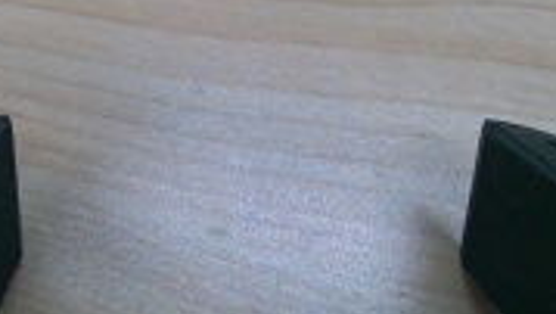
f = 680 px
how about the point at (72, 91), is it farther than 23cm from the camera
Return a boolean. false
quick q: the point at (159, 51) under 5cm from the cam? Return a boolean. false
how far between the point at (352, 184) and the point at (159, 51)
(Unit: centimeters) 4.1cm
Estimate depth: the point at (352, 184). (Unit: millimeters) 111mm
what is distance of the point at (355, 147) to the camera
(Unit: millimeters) 114mm
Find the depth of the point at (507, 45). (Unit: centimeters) 12.8cm
